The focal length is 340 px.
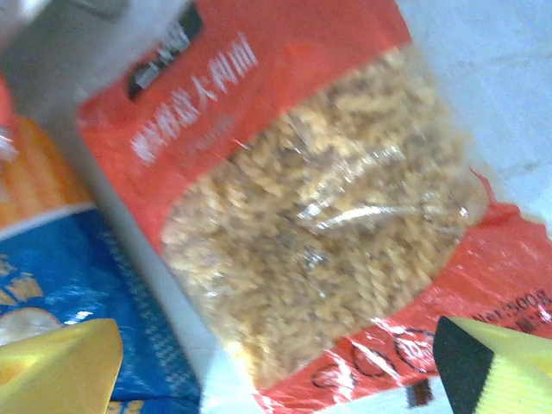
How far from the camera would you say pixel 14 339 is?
202mm

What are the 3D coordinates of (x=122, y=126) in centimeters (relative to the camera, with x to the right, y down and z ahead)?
(-6.9, -3.8, 15.6)

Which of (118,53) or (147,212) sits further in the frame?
(118,53)

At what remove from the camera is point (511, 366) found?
65mm

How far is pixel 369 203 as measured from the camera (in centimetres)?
13.6

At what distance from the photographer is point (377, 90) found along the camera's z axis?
0.413 feet

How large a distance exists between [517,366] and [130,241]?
220 millimetres

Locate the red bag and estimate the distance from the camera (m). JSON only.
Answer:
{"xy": [319, 198], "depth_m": 0.138}

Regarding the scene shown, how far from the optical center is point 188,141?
5.59 inches

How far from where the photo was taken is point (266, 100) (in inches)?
5.03

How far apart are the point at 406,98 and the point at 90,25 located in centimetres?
19.3

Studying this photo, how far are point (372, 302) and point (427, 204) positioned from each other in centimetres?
4.7

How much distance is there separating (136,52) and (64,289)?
0.14 metres

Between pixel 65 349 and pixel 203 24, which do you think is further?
pixel 203 24

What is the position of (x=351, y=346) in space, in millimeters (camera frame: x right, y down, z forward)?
(36, 63, 153)

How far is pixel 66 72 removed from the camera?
219mm

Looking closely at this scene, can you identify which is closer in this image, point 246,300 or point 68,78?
point 246,300

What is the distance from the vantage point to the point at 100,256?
20.2cm
